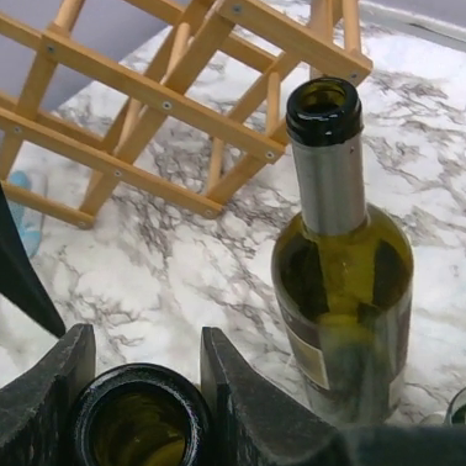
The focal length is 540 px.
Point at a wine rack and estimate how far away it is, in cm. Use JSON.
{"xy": [223, 6], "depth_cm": 37.6}
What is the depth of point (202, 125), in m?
0.47
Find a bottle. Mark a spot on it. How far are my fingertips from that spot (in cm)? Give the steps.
Where the fingertips would meet: at (151, 336), depth: about 14.9 cm
Bottle: at (343, 259), depth: about 25.5 cm
Ahead = object depth - fingertip depth = 25.5 - 14.9 = 10.6 cm
Right of the fingertips: about 8.8 cm
Down from the fingertips: about -2.3 cm
Straight-line distance = sqrt(ahead^2 + right^2 + down^2) = sqrt(10.6^2 + 8.8^2 + (-2.3)^2) = 14.0 cm
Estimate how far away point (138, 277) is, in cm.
56.2
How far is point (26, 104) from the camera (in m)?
0.49
